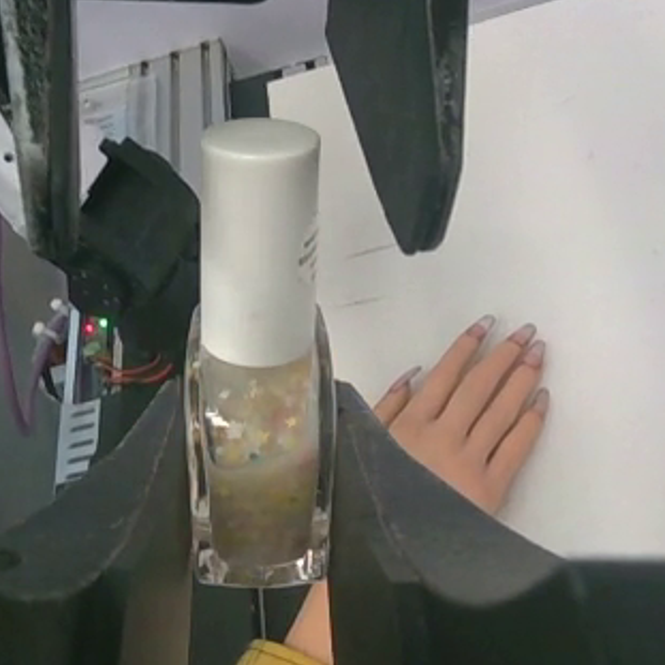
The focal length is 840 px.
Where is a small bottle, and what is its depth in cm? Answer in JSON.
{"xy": [257, 383], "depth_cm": 11.2}
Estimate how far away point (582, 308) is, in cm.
49.7
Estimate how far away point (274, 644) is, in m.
0.389
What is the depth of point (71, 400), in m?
0.566
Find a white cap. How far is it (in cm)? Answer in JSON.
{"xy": [261, 163], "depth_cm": 10.0}
